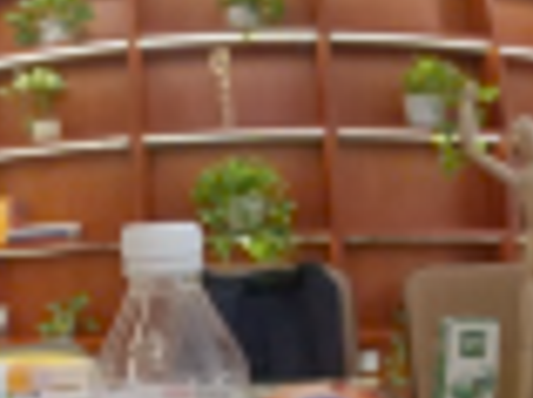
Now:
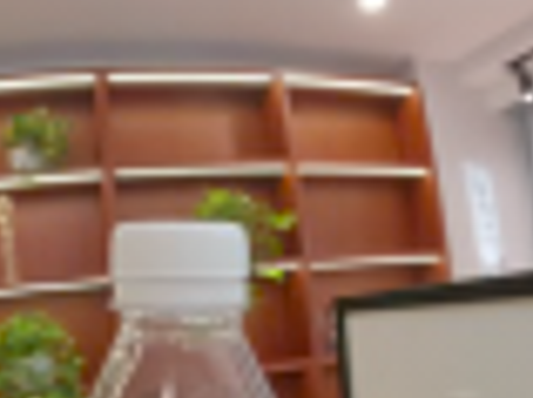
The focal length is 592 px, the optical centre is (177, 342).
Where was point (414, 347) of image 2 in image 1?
out of view
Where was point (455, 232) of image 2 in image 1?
out of view
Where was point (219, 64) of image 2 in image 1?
out of view
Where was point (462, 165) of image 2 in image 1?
out of view
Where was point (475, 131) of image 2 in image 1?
out of view
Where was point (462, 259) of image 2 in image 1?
out of view
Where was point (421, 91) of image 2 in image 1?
out of view
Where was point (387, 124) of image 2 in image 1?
out of view
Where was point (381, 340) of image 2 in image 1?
out of view
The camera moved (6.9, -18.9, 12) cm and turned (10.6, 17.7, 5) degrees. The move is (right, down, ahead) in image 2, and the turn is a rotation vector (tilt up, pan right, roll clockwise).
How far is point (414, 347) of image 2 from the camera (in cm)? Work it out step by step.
In image 1: out of view, so can't triangulate
Depth by eye ≈ 112.4 cm
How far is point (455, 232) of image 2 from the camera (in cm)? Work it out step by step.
In image 1: out of view, so can't triangulate
Depth by eye ≈ 254.7 cm
